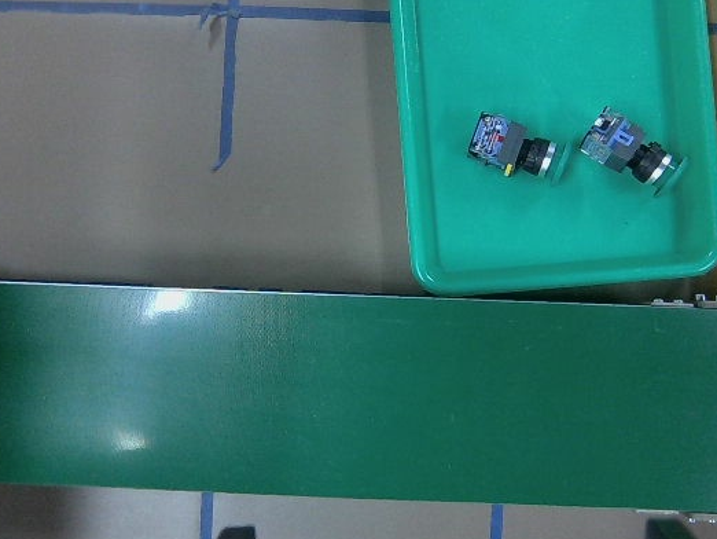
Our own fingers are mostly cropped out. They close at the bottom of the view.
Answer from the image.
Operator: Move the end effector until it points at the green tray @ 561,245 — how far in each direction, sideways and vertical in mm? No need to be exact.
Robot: Right 122 mm and up 67 mm.
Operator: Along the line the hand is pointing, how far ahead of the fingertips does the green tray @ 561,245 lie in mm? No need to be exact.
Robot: 384 mm.
